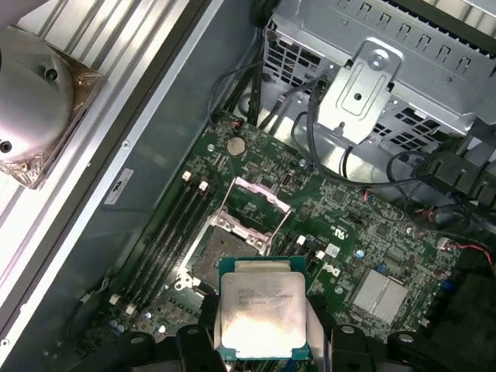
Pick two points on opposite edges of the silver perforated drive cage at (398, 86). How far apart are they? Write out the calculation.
True size ≈ 19.1 cm
Endpoints: (269, 24), (472, 122)
Size in pixels = √((472 − 269)² + (122 − 24)²) = 225 px
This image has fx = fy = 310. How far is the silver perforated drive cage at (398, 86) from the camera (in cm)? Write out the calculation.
Depth = focal length × true size ÷ size in pixels = 310 × 19.1 ÷ 225 = 26.3 cm
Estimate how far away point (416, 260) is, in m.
0.325
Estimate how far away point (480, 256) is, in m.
0.298
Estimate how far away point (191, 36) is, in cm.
19.1
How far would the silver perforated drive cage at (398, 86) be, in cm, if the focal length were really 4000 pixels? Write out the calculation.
Depth = focal length × true size ÷ size in pixels = 4000 × 19.1 ÷ 225 = 339.6 cm
